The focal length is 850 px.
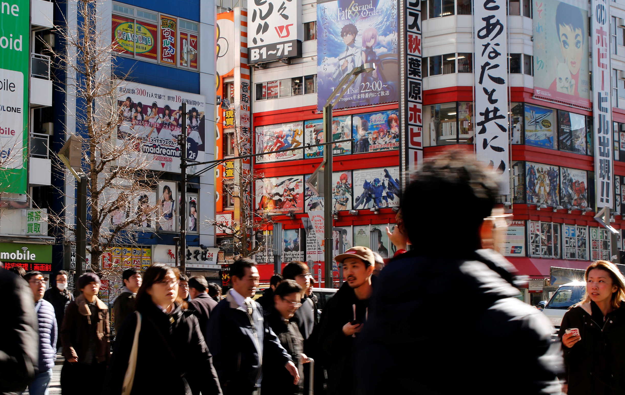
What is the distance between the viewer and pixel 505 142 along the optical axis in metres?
41.9

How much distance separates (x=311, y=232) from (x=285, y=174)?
4187 millimetres

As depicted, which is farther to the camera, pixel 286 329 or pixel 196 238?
pixel 196 238

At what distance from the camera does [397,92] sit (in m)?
42.9

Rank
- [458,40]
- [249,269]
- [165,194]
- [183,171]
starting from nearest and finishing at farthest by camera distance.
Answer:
[249,269], [183,171], [165,194], [458,40]

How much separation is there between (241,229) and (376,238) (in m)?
8.90

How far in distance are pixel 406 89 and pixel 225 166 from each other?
10.9 metres

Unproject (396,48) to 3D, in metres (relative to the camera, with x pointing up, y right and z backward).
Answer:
(7.42, 4.16, -42.80)

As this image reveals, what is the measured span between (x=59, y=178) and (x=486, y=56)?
22.0 m

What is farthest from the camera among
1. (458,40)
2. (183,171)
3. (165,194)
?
(458,40)

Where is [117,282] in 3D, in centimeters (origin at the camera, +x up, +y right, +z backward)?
(-322, -740, -3214)

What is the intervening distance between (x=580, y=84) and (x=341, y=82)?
2862 centimetres

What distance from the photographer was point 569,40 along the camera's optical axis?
45.5 m

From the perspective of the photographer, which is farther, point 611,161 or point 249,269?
point 611,161

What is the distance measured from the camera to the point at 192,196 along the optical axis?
35.9 metres

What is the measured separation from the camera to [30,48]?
29.7m

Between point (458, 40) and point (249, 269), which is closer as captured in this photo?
point (249, 269)

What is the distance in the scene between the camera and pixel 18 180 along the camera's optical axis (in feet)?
95.2

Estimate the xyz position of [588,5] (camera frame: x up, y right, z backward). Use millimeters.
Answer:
(10392, 14855, -46858)

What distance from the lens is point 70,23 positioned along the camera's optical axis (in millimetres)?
31259

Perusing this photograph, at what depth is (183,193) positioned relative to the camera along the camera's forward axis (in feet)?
75.6

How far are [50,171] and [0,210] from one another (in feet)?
9.41

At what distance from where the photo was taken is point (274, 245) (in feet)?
153
